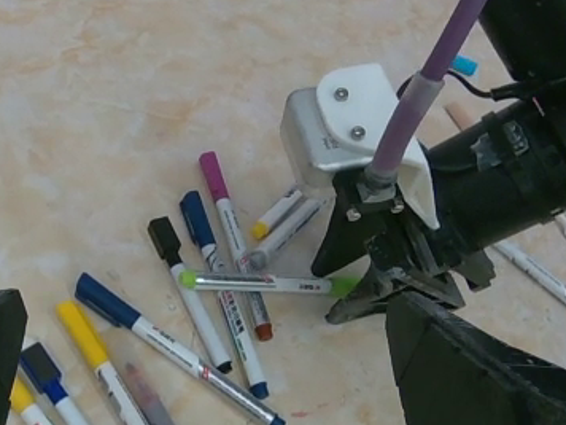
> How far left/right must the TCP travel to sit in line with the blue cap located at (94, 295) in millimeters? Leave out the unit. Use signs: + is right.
-64
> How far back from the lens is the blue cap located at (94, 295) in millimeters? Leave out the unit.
351
